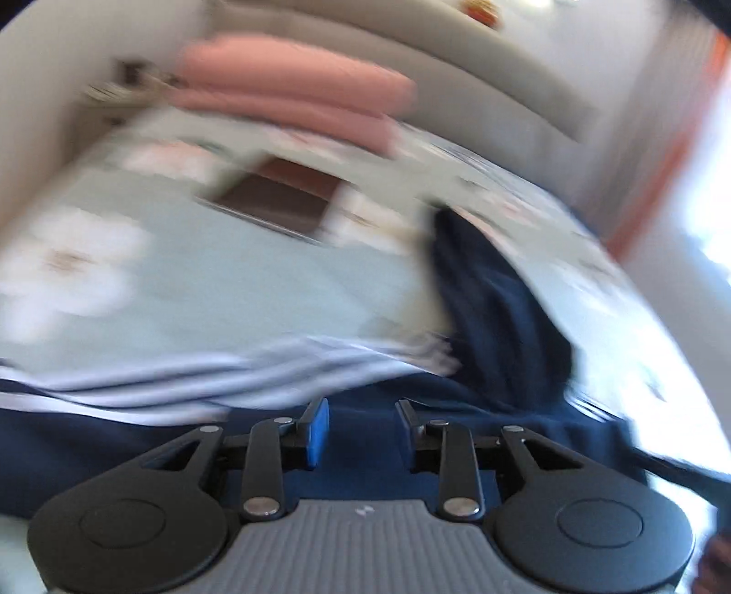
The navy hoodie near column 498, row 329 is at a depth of 15.0 in.
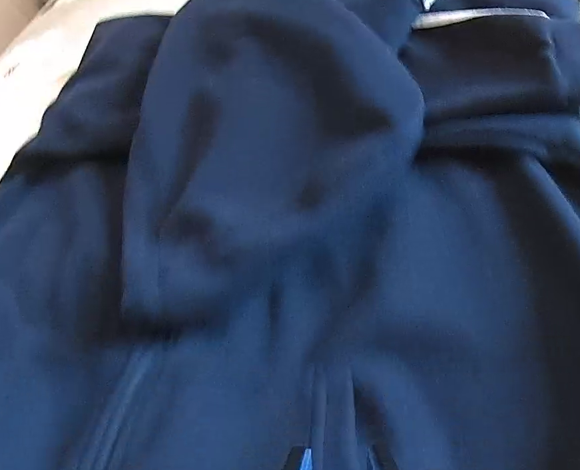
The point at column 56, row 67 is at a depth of 24.2 in.
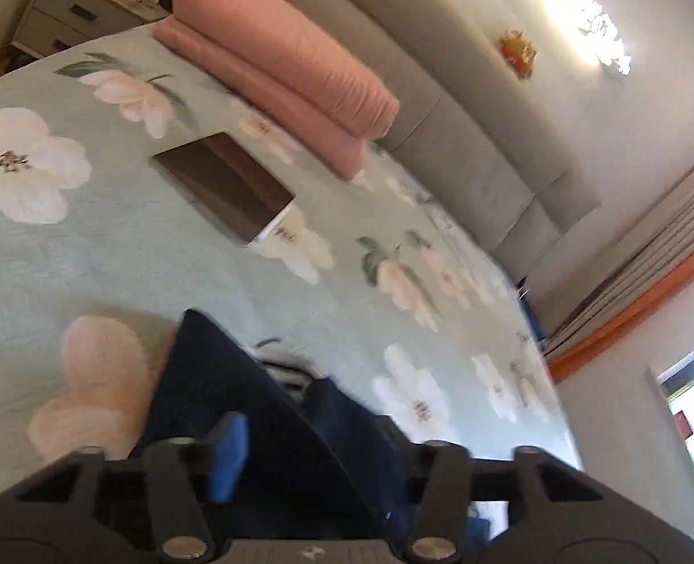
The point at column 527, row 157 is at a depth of 64.5 in.
